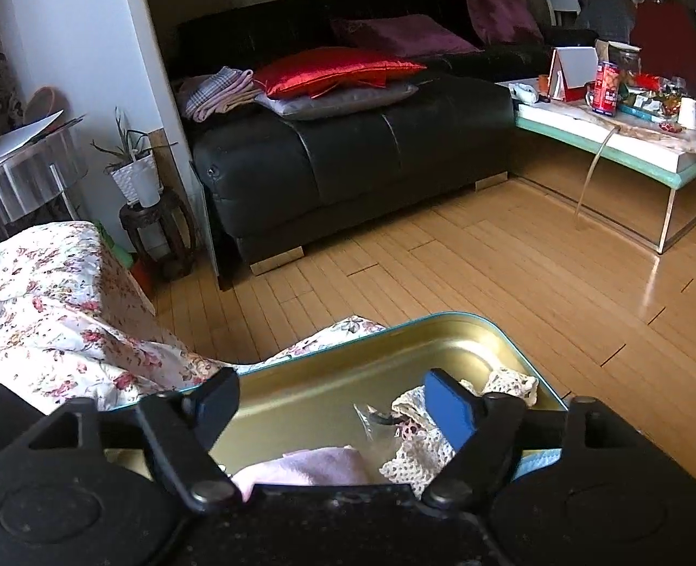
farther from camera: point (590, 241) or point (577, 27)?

point (577, 27)

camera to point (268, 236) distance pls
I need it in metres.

1.024 m

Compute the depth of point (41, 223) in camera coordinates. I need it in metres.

0.753 m

